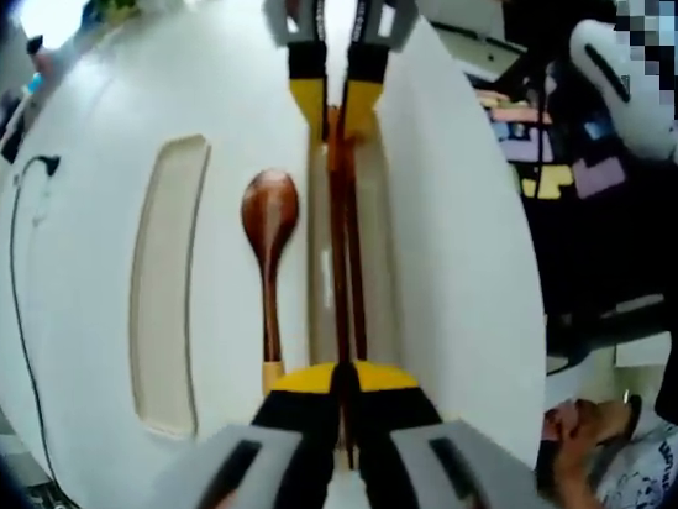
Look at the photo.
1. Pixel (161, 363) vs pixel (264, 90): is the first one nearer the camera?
yes
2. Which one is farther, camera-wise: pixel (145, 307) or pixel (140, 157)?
pixel (140, 157)
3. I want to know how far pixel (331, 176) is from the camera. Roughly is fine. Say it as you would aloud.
one hundred sixty-five millimetres
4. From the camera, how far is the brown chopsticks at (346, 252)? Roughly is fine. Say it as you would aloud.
one hundred fifty-six millimetres
